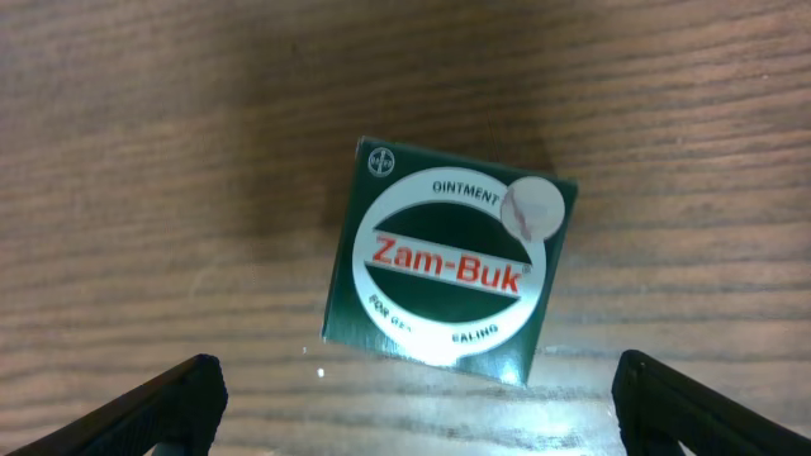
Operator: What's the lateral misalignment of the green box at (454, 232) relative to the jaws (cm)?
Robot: right: 1.4 centimeters
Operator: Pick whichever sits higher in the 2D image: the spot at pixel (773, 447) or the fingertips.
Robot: the fingertips
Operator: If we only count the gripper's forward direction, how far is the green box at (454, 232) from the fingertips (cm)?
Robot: roughly 3.5 centimeters
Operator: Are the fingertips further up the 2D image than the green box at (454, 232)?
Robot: no
